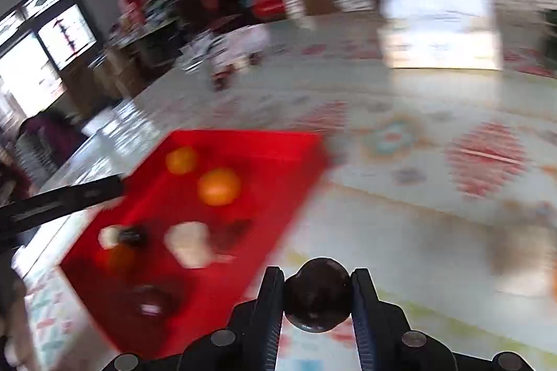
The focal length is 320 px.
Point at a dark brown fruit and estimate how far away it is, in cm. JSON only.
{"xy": [316, 294], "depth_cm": 11.1}
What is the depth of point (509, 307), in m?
0.155
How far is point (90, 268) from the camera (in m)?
0.303
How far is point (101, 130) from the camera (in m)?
0.703
